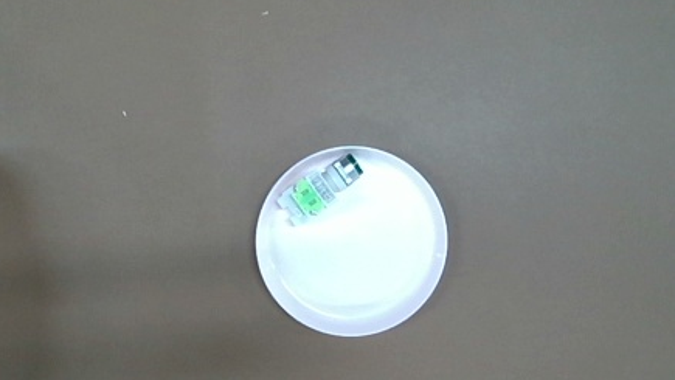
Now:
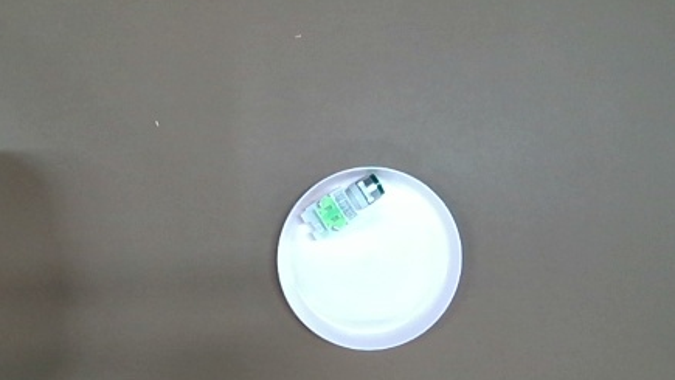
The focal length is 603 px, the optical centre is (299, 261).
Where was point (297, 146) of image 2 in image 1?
[270, 129]
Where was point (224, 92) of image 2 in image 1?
[191, 76]
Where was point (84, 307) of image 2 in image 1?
[64, 307]
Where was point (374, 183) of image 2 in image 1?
[351, 163]
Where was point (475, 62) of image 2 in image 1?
[452, 29]
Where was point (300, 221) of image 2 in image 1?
[277, 206]
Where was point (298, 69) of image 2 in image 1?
[267, 47]
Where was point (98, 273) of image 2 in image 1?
[75, 271]
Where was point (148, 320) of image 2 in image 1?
[129, 316]
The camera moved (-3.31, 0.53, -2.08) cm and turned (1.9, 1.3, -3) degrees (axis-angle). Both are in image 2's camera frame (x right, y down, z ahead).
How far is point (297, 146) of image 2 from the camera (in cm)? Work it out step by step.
Same point in image 1: (270, 129)
Lens distortion: small
With the camera's turn undone = (270, 129) rotated by (-1.9, -1.3, 3) degrees = (263, 148)
Shift in x = 263 − 297 = -34 px
Pixels from centre = 263 − 299 = -36 px
Depth = (focal length × move right − pixels from centre × move ahead) ÷ shift = (603 × (-3.31) − (-36) × (-2.08)) ÷ (-34) = (-1995.93 − 74.88) ÷ (-34) = -2070.81 ÷ (-34) = 60.9 cm
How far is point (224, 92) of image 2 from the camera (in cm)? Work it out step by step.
Same point in image 1: (191, 76)
Lens distortion: small
With the camera's turn undone = (191, 76) rotated by (-1.9, -1.3, 3) degrees = (187, 91)
Shift in x = 187 − 224 = -37 px
Pixels from centre = 187 − 299 = -112 px
Depth = (focal length × move right − pixels from centre × move ahead) ÷ shift = (603 × (-3.31) − (-112) × (-2.08)) ÷ (-37) = (-1995.93 − 232.96) ÷ (-37) = -2228.89 ÷ (-37) = 60.2 cm
